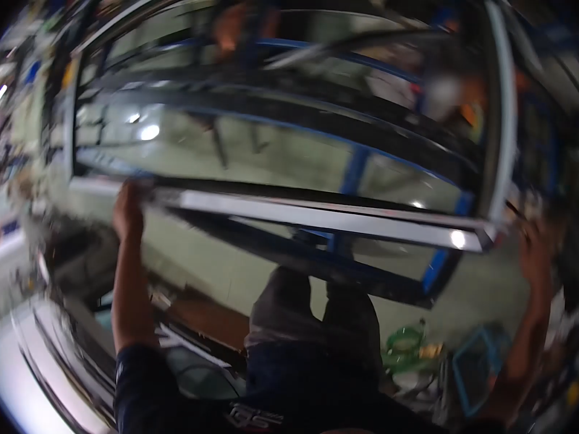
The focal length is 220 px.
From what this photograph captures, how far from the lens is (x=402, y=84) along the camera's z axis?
0.825m

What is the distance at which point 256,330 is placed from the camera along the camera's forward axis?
0.582 metres

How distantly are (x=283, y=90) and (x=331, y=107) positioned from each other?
97 mm

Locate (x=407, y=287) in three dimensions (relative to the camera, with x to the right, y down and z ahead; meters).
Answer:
(0.281, 0.167, 0.460)

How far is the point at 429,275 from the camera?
0.447 metres

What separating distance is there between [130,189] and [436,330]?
1967mm

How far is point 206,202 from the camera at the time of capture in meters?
0.426

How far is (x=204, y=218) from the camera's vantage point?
22.55 inches

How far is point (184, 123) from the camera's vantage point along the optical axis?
1239mm

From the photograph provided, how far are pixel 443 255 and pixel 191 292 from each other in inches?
72.24

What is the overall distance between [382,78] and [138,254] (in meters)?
1.210

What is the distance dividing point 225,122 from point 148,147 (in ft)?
4.062

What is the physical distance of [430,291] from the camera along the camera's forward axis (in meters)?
0.446

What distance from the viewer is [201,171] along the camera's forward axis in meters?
1.235

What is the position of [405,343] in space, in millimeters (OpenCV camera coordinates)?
(893, 980, 1354)

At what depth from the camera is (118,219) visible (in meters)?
0.422

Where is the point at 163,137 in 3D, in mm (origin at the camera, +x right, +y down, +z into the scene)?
(-1052, -658, 1560)
